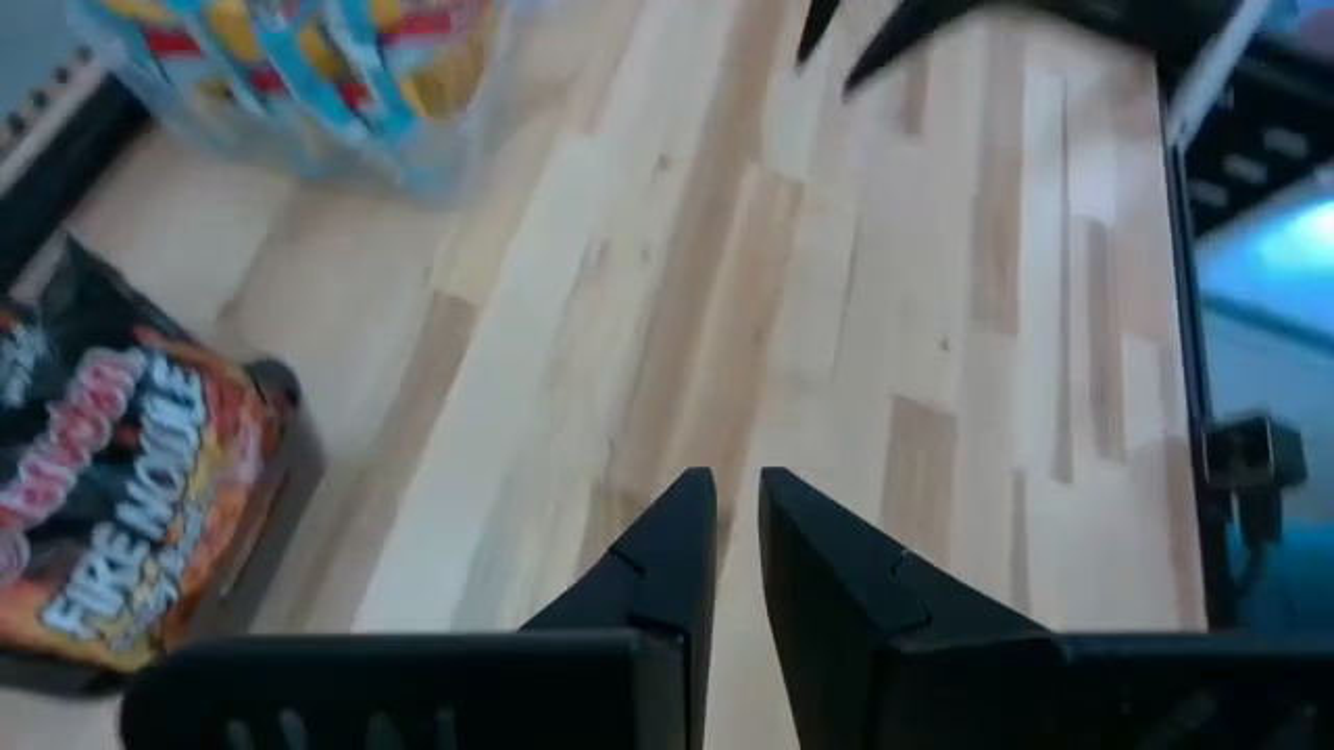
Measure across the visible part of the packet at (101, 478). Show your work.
Actual size ≈ 12.0 cm
Endpoints: (36, 656), (163, 313)
Size in the image = sqrt((163 - 36)^2 + (656 - 313)^2) = 366 px
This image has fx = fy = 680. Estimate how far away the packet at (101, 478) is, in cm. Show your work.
Depth = focal length * actual size / size in the image = 680 * 12.0 / 366 = 22.3 cm
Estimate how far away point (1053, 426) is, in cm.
46.8
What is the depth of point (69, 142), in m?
0.37
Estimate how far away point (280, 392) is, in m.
0.28
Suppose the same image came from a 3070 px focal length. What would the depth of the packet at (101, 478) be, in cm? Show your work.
Depth = focal length * actual size / size in the image = 3070 * 12.0 / 366 = 100.7 cm
